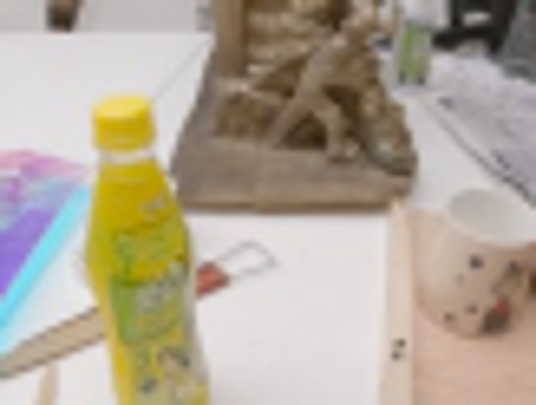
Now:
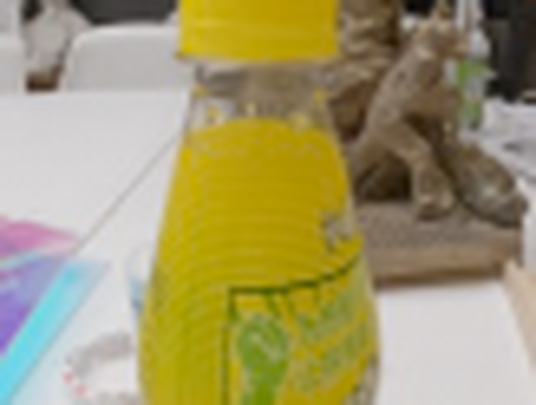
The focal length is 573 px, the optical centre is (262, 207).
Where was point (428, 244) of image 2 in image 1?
[330, 183]
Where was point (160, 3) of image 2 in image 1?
out of view
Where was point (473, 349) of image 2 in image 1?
[347, 260]
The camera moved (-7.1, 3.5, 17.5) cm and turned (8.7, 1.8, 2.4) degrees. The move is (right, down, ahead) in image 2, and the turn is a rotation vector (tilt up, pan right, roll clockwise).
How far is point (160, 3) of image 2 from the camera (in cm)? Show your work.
Match in image 1: out of view, so can't triangulate
Depth by eye ≈ 234.0 cm
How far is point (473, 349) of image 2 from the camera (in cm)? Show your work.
Match in image 1: (347, 260)
Lens distortion: too large to triangulate
Depth by eye ≈ 34.5 cm
